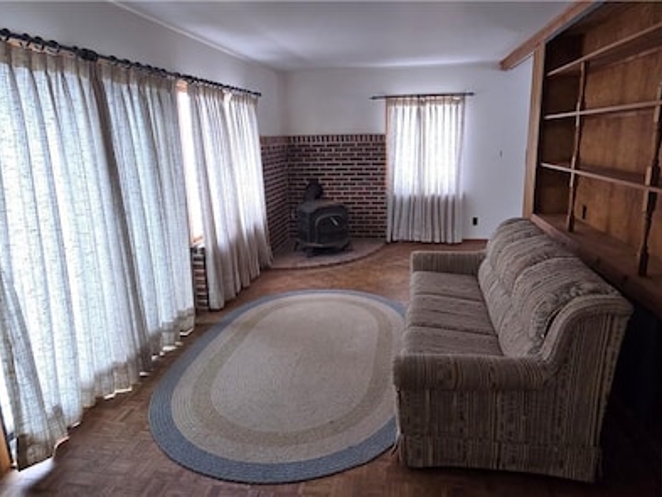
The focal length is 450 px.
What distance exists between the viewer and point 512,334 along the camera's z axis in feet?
6.80

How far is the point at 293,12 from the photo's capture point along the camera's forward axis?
2.97 meters

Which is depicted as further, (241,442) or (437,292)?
(437,292)

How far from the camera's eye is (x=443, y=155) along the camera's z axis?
564 cm

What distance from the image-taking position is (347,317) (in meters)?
3.60

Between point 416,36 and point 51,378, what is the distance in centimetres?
350

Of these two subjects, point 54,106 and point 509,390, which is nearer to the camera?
point 509,390

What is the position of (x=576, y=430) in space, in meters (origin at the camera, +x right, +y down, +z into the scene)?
(0.98, 0.72, 1.78)

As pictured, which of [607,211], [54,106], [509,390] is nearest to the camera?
[509,390]

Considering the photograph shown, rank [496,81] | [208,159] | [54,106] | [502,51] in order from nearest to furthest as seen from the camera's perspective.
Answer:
1. [54,106]
2. [208,159]
3. [502,51]
4. [496,81]

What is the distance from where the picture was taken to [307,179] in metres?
6.07

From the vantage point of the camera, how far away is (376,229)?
20.1 ft

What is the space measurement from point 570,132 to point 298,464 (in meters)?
2.90

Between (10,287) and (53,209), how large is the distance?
1.33 feet

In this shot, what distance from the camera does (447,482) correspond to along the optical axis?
1.88m

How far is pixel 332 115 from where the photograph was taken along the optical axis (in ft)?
19.3

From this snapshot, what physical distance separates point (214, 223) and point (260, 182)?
1.09m

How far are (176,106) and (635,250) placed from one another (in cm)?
308

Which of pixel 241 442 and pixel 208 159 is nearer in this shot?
pixel 241 442

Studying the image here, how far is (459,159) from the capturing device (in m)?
5.61

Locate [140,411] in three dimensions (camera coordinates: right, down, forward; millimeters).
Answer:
(-1025, 883, 2486)

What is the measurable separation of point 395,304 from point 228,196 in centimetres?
174

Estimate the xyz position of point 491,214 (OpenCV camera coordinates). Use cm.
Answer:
(208, -44, 582)
